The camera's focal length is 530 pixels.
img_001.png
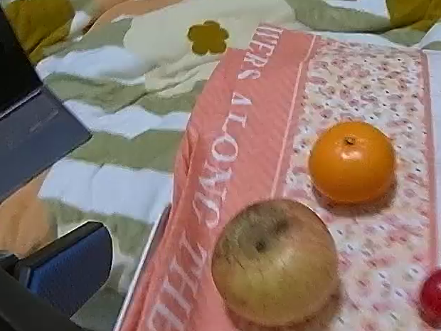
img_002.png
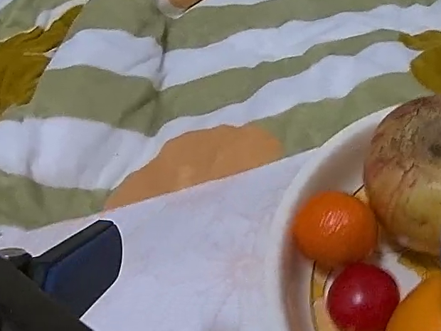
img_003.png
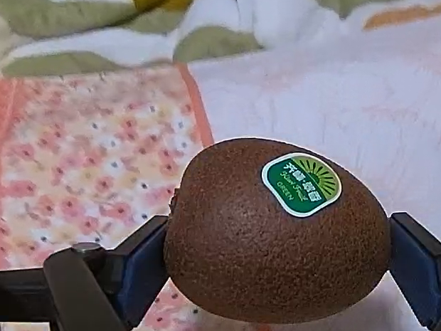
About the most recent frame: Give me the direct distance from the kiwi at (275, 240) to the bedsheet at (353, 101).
16.4 cm.
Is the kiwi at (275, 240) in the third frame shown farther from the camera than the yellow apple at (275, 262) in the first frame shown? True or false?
False.
